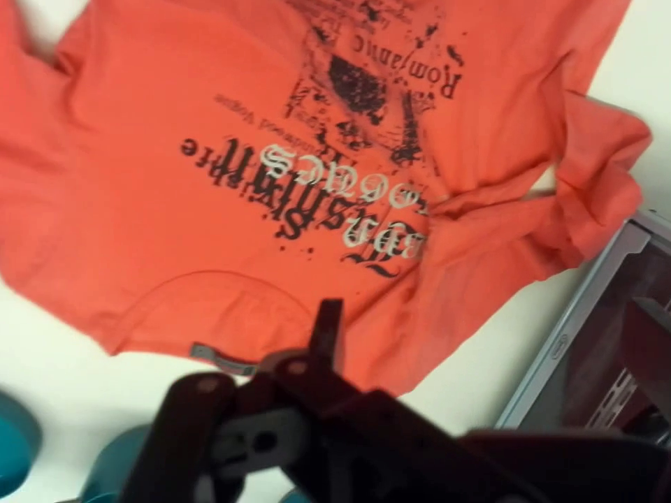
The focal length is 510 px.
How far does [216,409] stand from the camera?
0.103m

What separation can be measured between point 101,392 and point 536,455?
0.480m

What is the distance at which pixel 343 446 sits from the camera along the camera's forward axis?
0.093 meters

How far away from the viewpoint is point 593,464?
8.5 centimetres

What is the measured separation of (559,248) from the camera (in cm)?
44.1

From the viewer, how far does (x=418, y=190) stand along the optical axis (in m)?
0.421

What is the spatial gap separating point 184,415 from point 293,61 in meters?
0.323

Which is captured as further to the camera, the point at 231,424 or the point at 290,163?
the point at 290,163

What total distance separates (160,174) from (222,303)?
0.121 m

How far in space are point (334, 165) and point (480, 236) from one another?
0.458 ft

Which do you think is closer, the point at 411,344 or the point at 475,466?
the point at 475,466

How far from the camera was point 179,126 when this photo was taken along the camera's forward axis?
0.393m

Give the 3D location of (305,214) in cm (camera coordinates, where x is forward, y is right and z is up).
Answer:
(42.7, -2.5, 3.0)

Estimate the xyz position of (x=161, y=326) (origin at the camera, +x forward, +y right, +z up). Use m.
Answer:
(0.459, -0.150, -0.065)

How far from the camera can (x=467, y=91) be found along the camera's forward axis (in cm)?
39.3

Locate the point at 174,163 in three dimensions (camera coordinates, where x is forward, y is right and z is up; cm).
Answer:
(40.4, -12.2, 6.7)

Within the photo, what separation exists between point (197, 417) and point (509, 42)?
1.224 ft

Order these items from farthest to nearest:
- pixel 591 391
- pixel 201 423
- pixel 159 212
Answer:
pixel 591 391
pixel 159 212
pixel 201 423

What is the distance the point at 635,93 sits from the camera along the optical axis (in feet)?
1.325

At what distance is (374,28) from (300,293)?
0.735 ft

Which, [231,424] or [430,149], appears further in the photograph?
[430,149]

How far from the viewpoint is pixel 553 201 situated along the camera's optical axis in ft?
1.405

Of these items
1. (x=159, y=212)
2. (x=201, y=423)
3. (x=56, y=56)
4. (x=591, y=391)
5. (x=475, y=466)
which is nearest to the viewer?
(x=475, y=466)
